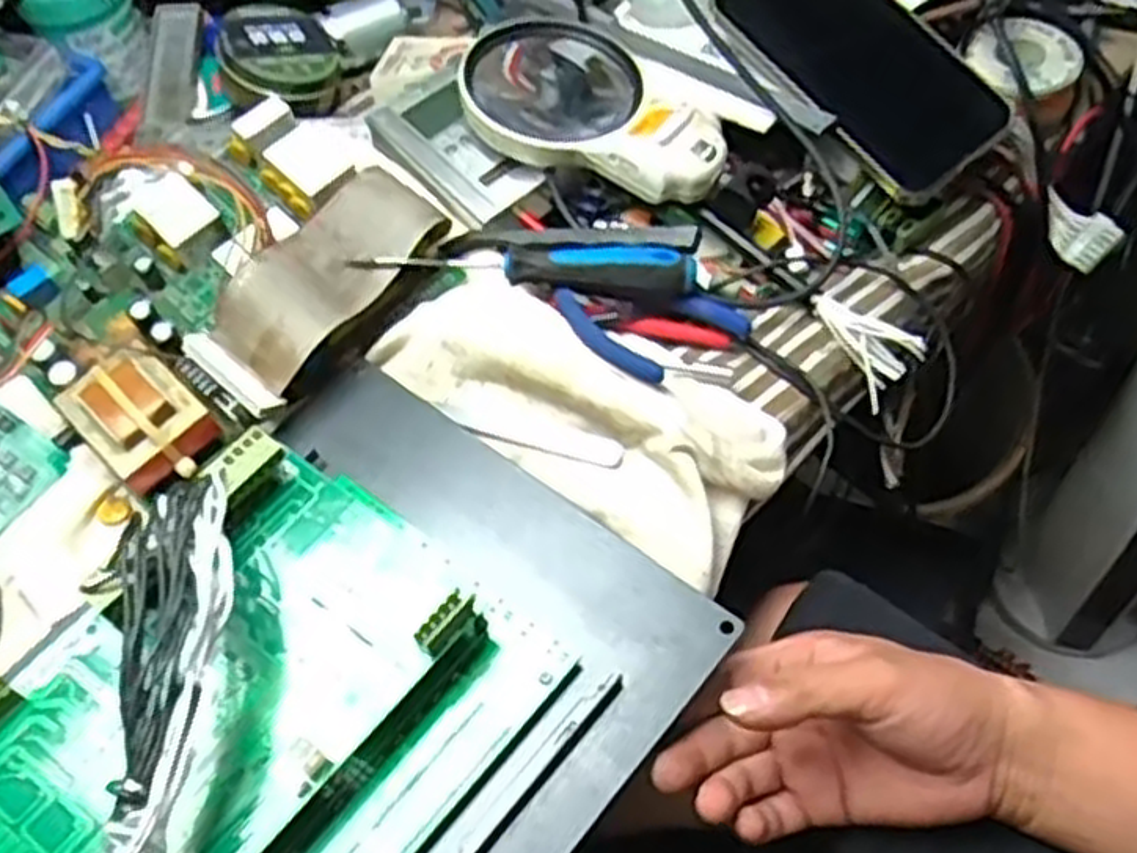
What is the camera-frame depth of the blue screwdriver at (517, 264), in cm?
51.1
